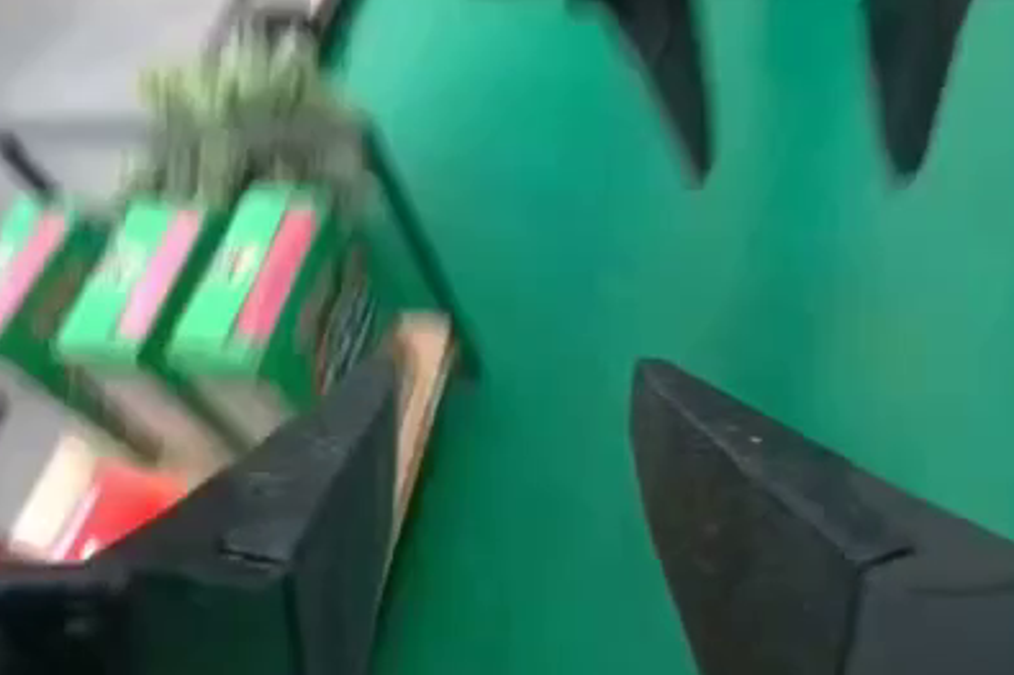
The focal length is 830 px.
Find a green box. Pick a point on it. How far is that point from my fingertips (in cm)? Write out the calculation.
Where the fingertips would meet: pixel (518, 395), depth ≈ 11.0 cm
Green box: pixel (275, 327), depth ≈ 28.1 cm
Ahead = object depth − fingertip depth = 28.1 − 11.0 = 17.1 cm
Right of the fingertips ≈ -6.6 cm
Down from the fingertips ≈ 0.7 cm
Total distance = √(ahead² + right² + down²) = √(17.1² + (-6.6)² + 0.7²) = 18.3 cm
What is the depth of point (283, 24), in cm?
67.1
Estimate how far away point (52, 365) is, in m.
0.35
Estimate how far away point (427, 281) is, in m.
0.47
